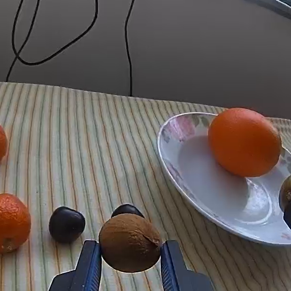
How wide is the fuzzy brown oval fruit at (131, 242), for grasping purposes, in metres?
about 0.026 metres

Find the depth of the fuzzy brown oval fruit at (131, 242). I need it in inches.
about 4.4 inches

